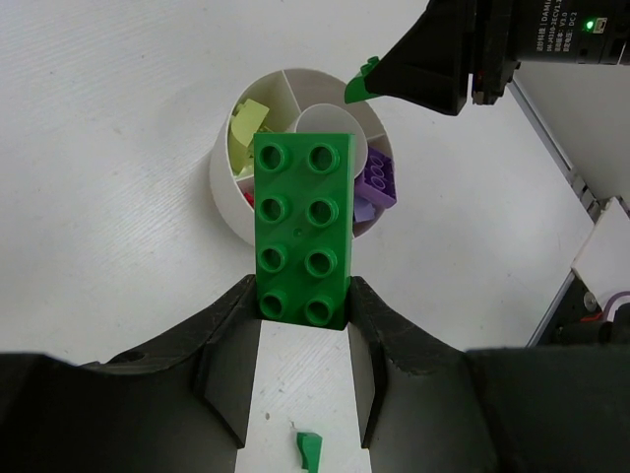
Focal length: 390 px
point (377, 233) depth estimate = 43.4 cm
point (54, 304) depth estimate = 29.1 cm
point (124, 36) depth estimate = 34.6 cm
